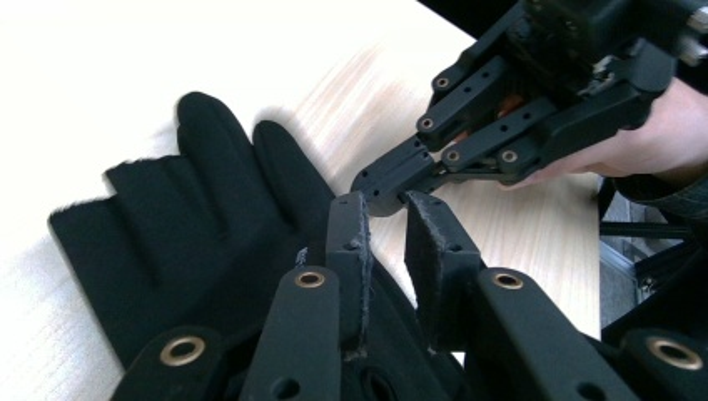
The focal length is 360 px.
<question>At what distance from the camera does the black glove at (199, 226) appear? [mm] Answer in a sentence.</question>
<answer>The distance from the camera to the black glove at (199, 226) is 153 mm.</answer>
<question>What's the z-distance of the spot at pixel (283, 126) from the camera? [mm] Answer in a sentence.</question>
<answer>Along the camera's viewing axis, the spot at pixel (283, 126) is 201 mm out.</answer>
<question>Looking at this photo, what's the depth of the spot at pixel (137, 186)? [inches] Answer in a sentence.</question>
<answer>Relative to the camera, the spot at pixel (137, 186) sits at a depth of 5.9 in.</answer>
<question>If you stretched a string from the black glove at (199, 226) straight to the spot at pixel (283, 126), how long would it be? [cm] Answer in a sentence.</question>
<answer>The distance of the black glove at (199, 226) from the spot at pixel (283, 126) is about 7.6 cm.</answer>
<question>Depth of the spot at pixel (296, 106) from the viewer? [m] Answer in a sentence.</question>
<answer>The spot at pixel (296, 106) appears at a camera distance of 0.224 m.</answer>
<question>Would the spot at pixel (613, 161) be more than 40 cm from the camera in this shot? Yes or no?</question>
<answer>no</answer>
